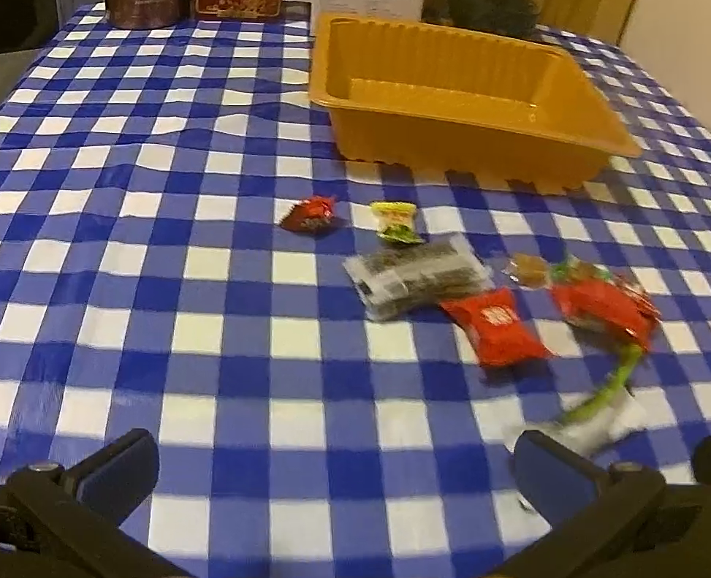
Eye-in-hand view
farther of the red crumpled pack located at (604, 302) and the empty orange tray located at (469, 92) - The empty orange tray
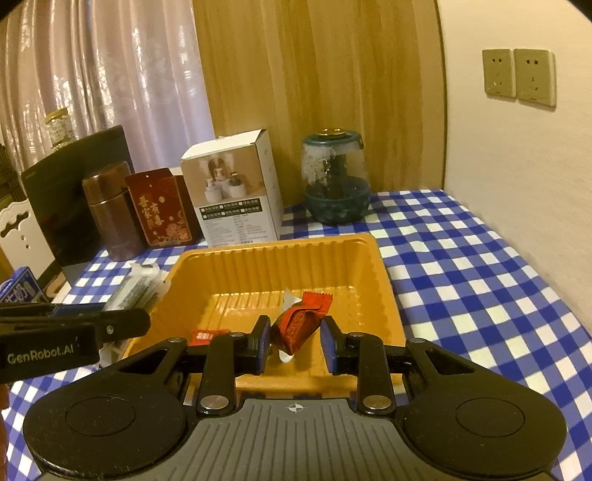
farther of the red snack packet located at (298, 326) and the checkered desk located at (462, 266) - The checkered desk
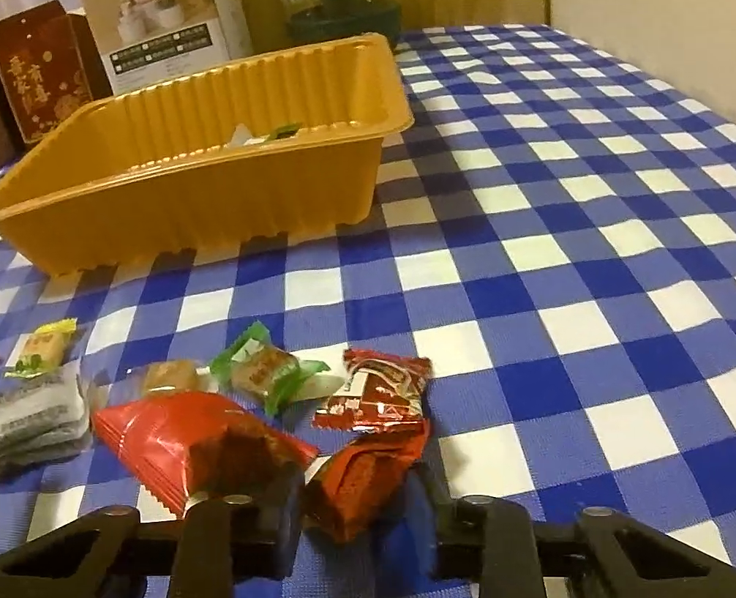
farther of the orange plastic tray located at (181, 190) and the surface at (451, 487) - The orange plastic tray located at (181, 190)
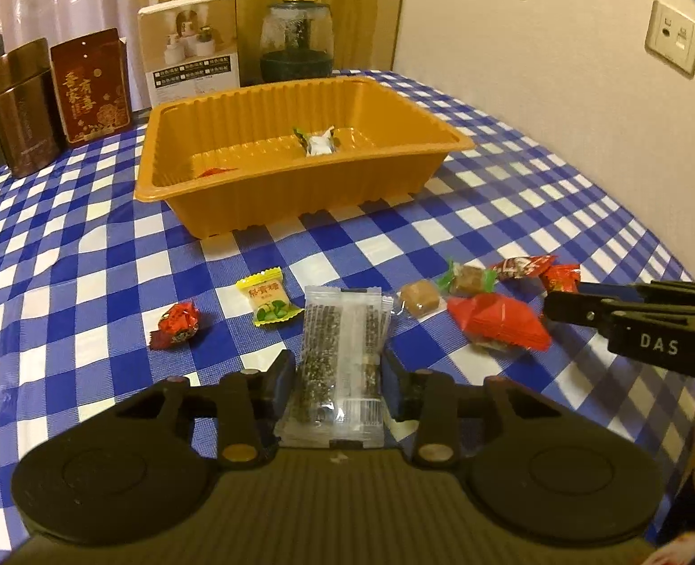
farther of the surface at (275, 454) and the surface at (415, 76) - The surface at (415, 76)
